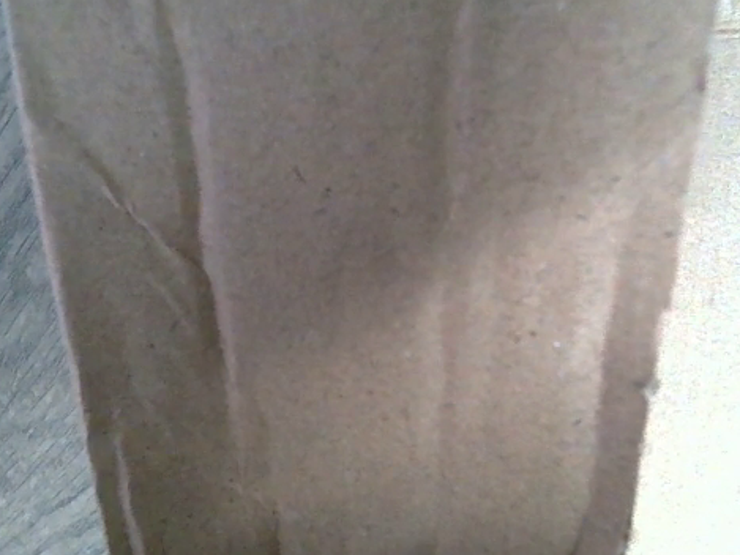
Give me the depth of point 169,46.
0.045 m.

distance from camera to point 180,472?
0.053 m.

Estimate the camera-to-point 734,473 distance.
0.143 m.

